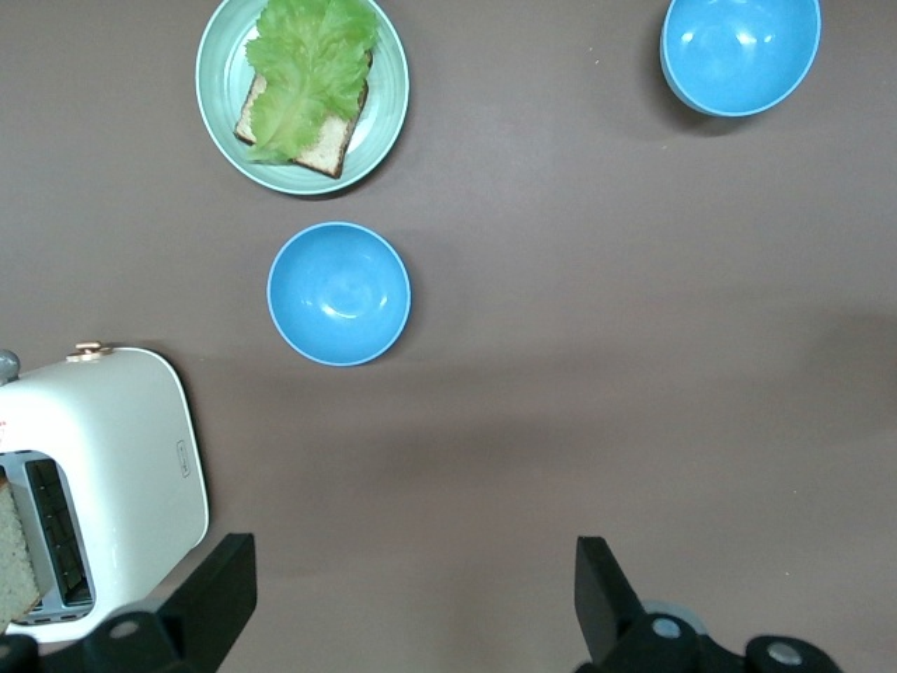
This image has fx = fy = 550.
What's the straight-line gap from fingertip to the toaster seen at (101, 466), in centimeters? 38.6 centimeters
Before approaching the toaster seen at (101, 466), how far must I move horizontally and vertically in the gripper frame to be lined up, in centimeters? left by 27.3 centimeters and down by 6.1 centimeters
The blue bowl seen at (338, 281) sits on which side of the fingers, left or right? left
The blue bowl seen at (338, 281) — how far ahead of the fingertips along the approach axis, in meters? 0.393 meters
